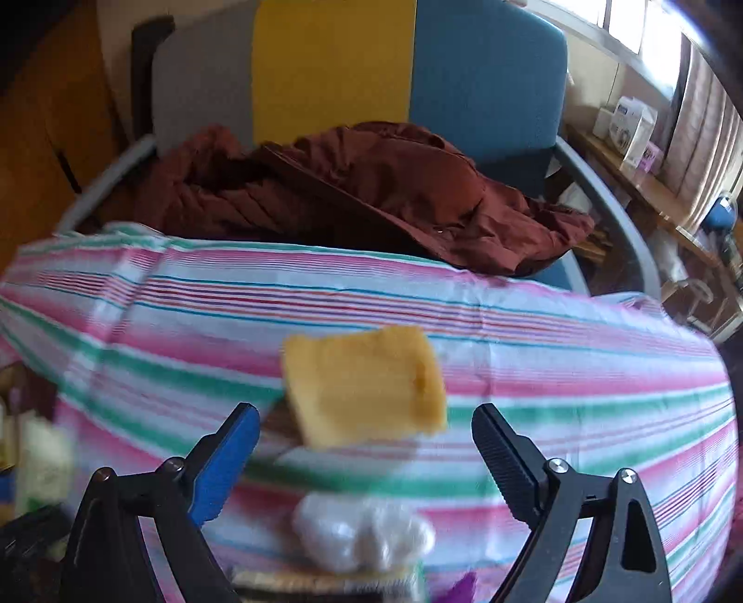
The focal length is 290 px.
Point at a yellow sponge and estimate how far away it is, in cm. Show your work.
Location: (354, 388)
Endpoints: (357, 333), (372, 439)
Apparent span = √((372 − 357)² + (439 − 333)²) = 107 px
Actual span ≈ 5.0 cm
Distance from the camera = focal length × actual span / apparent span = 290 × 5.0 / 107 = 13.6 cm
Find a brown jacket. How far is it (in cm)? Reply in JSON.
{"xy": [375, 185], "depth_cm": 27.4}
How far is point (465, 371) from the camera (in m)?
0.177
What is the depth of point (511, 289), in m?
0.214
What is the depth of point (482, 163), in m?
0.561
